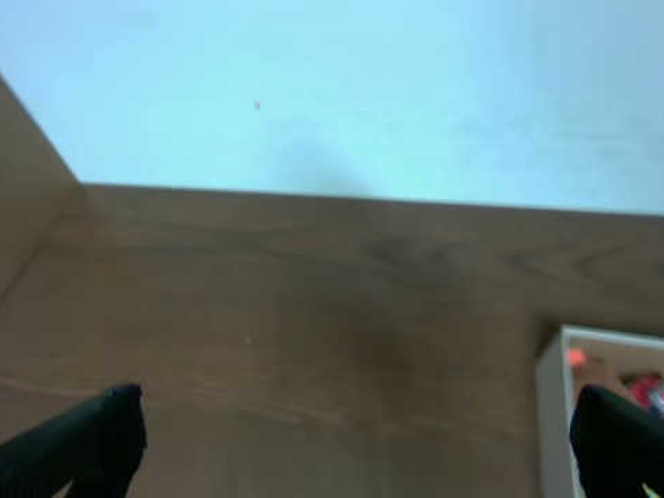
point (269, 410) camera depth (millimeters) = 530
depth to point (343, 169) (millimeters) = 681
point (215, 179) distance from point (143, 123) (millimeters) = 133
